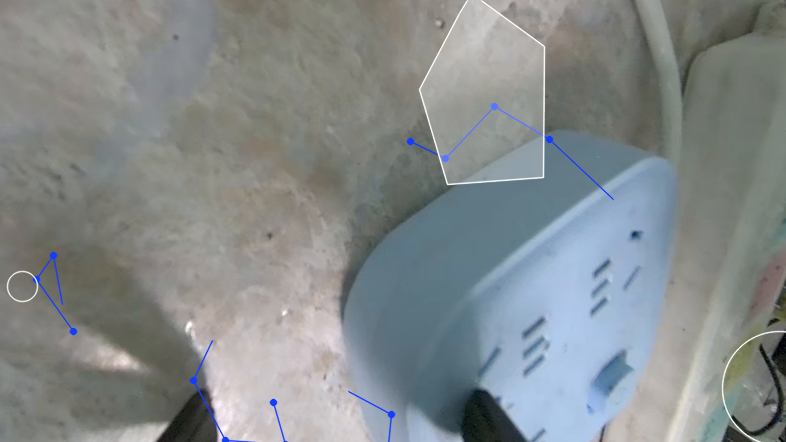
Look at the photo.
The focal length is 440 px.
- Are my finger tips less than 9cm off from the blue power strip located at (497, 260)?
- Yes
